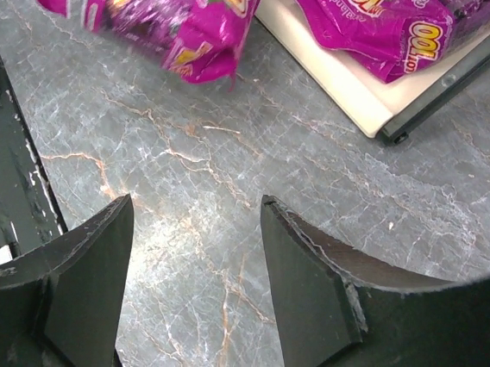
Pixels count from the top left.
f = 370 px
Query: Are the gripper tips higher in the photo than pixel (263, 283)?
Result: Yep.
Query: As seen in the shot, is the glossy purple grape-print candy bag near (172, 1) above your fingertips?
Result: Yep.
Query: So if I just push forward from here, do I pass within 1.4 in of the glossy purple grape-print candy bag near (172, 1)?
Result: yep
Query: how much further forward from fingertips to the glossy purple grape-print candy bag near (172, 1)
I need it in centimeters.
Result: Roughly 15 cm ahead of the tips.
